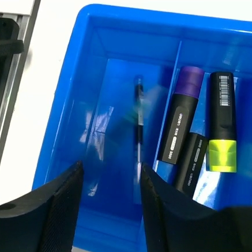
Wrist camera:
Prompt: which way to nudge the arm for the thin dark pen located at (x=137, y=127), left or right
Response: right

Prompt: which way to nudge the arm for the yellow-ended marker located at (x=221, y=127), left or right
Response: right

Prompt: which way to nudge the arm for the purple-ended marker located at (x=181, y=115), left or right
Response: right

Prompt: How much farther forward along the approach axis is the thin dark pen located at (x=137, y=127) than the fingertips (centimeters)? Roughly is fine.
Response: about 9 cm

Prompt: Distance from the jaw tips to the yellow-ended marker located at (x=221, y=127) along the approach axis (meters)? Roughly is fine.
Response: about 0.07 m

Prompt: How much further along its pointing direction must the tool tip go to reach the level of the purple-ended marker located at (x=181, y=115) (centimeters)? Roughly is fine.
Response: about 9 cm

